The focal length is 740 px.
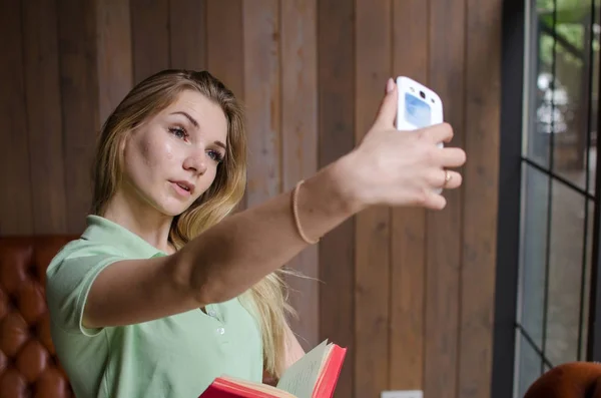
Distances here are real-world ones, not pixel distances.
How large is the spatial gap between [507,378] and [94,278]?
7.11 ft

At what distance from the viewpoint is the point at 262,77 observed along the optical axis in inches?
98.1

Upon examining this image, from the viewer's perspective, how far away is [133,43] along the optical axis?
2441 mm

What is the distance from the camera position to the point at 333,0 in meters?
2.48

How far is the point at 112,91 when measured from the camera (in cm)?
244

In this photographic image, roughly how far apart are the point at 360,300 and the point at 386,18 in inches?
38.6

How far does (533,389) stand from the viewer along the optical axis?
4.00 ft

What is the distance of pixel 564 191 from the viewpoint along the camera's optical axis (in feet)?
7.22

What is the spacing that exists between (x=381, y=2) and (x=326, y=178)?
191 cm

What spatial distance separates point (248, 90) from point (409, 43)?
0.57 metres

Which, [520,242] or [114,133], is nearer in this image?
[114,133]

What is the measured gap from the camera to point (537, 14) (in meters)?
2.46

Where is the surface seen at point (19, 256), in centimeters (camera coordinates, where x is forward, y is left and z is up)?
(229, 87, -18)

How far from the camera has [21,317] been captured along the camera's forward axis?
89.6 inches

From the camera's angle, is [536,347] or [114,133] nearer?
[114,133]

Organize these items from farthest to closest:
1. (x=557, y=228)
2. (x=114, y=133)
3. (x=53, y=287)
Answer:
(x=557, y=228), (x=114, y=133), (x=53, y=287)

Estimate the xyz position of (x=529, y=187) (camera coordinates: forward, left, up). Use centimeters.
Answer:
(259, -80, 4)

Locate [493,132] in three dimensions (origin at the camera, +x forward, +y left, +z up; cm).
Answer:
(257, -67, 23)

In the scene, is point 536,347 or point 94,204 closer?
point 94,204

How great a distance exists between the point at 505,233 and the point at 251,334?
1592 millimetres

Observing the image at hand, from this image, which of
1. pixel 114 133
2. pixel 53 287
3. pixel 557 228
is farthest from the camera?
pixel 557 228

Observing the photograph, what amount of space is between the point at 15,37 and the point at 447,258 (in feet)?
5.38

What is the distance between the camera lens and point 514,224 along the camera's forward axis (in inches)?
104
